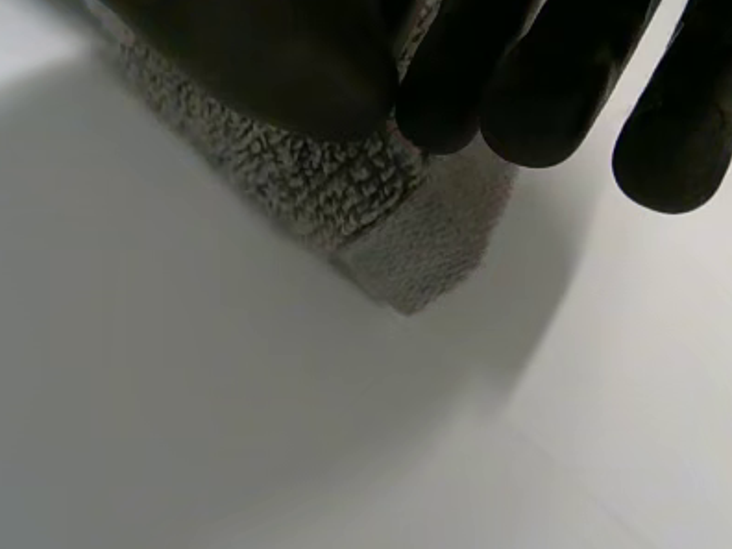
estimated depth of the table at pixel (226, 479) = 10.5 centimetres.
estimated depth of the spot at pixel (426, 442) = 12.5 centimetres.
estimated depth of the spot at pixel (324, 261) = 13.1 centimetres.
estimated depth of the spot at pixel (296, 538) = 10.7 centimetres.
estimated depth of the spot at pixel (263, 464) = 10.9 centimetres.
estimated depth of the spot at pixel (649, 348) = 16.9 centimetres.
spatial distance the spot at pixel (500, 287) to the table at pixel (226, 479) = 7.1 centimetres.
